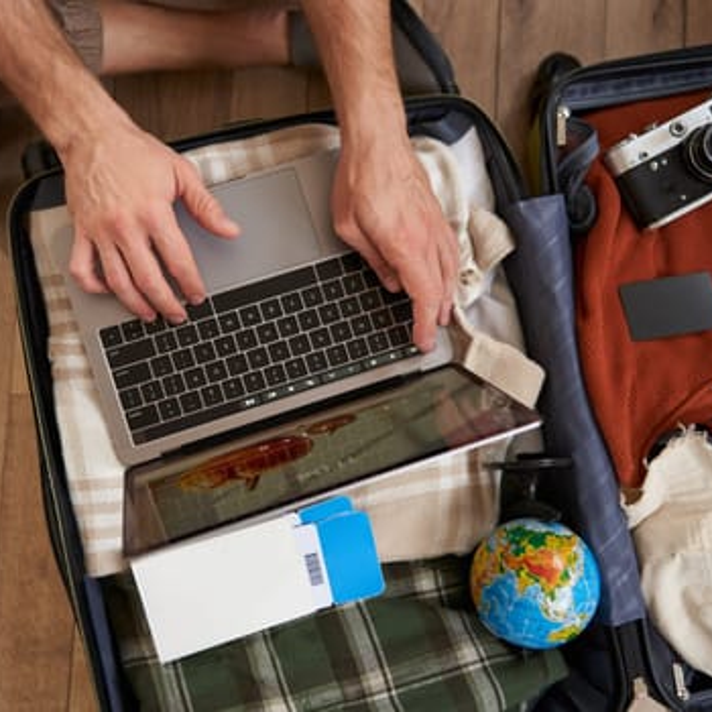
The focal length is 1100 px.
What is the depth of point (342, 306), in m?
0.912
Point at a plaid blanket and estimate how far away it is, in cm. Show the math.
Position in the image: (389, 503)
Endpoints: (60, 413), (519, 328)
Size in the image = sqrt((519 - 60)^2 + (413 - 328)^2) = 467 px
Real size ≈ 41.0 cm
Distance from the camera = focal length * real size / size in the image = 1100 * 41.0 / 467 = 96.6 cm
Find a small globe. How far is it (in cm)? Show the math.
Position in the image: (534, 582)
Endpoints: (491, 536), (578, 633)
Size in the image = sqrt((578 - 491)^2 + (633 - 536)^2) = 130 px
Real size ≈ 10.8 cm
Distance from the camera = focal length * real size / size in the image = 1100 * 10.8 / 130 = 91.4 cm
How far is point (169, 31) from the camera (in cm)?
113.4
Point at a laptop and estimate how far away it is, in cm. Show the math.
Position in the image: (273, 371)
Endpoints: (98, 387), (534, 411)
Size in the image = sqrt((534 - 98)^2 + (411 - 387)^2) = 437 px
Real size ≈ 36.0 cm
Distance from the camera = focal length * real size / size in the image = 1100 * 36.0 / 437 = 90.6 cm
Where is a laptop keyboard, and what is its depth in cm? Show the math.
Position in the image: (255, 346)
Endpoints: (116, 387), (405, 302)
Size in the image = sqrt((405 - 116)^2 + (387 - 302)^2) = 301 px
Real size ≈ 24.9 cm
Distance from the camera = focal length * real size / size in the image = 1100 * 24.9 / 301 = 91.0 cm
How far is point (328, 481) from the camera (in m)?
0.852
